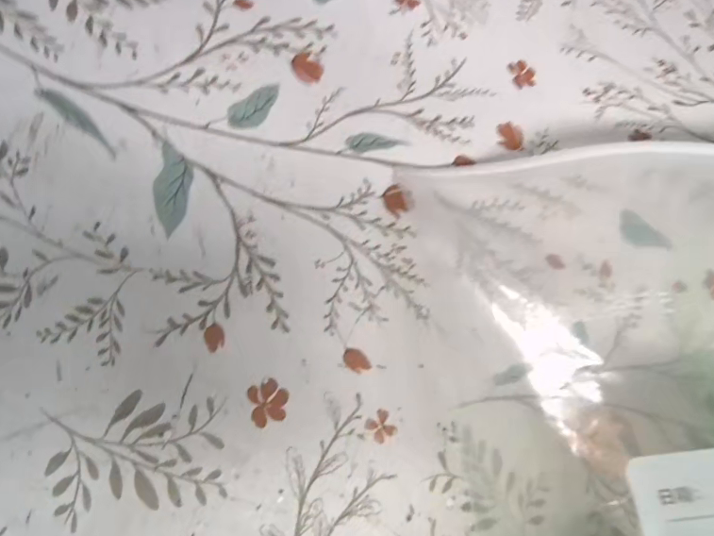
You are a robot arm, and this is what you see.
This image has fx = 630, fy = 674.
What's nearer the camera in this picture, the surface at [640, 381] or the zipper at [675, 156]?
the surface at [640, 381]

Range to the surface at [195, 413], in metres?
around 0.232m

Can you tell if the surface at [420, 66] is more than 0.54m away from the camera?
no

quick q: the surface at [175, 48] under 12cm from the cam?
no

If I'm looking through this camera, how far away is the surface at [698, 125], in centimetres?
around 36.3cm

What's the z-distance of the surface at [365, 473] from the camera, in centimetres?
around 24.0cm

